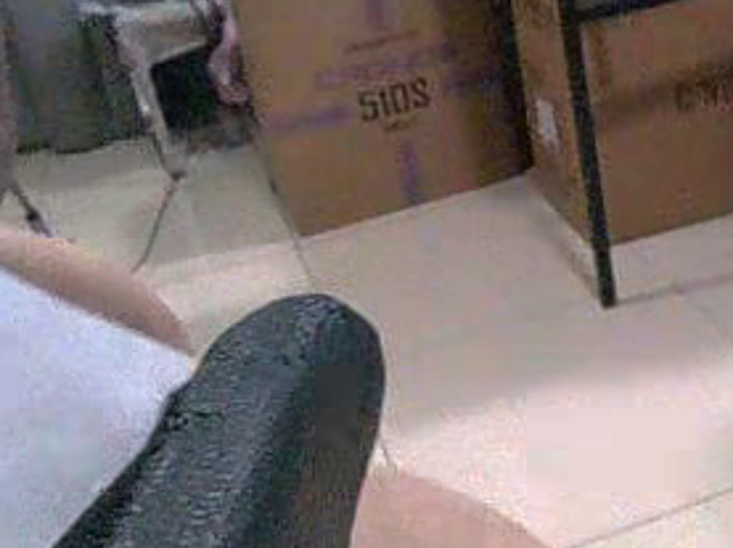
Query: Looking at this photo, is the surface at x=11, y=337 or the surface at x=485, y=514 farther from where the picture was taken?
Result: The surface at x=485, y=514.
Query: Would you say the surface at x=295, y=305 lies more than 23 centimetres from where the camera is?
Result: No.
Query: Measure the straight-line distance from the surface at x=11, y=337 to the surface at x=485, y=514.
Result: 36 centimetres.
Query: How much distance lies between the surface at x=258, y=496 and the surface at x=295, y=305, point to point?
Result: 3 centimetres.
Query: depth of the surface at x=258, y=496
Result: 7 centimetres.
